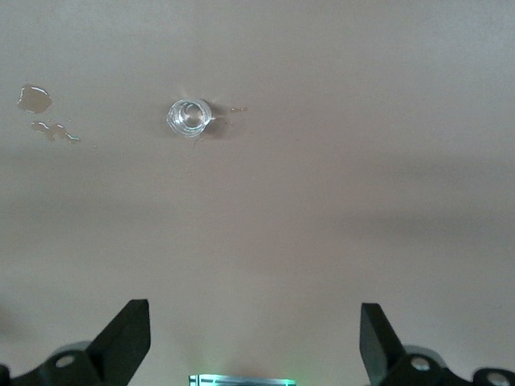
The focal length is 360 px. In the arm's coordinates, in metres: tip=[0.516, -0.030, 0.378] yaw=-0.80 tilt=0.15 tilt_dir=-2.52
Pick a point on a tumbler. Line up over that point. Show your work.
Tumbler: at (188, 117)
Going straight down, the gripper lands at: (277, 150)
Error right in the picture ≈ -0.129 m
Error up in the picture ≈ 0.050 m
Picture right, in the arm's axes = (cos(yaw), sin(yaw)) = (cos(-0.80), sin(-0.80)) = (0.697, -0.717)
Picture up, in the arm's axes = (-sin(yaw), cos(yaw)) = (0.717, 0.697)
Move = error right × picture right + error up × picture up = -0.129 × (0.697, -0.717) + 0.050 × (0.717, 0.697) = (-0.054, 0.127) m
New position = tip + move = (0.516, -0.030) + (-0.054, 0.127) = (0.462, 0.097) m
Length of the move = √((-0.054)² + 0.127²) = 0.138 m
Lined up to begin with (within 0.02 m)? 0.138 ≥ 0.02, so no
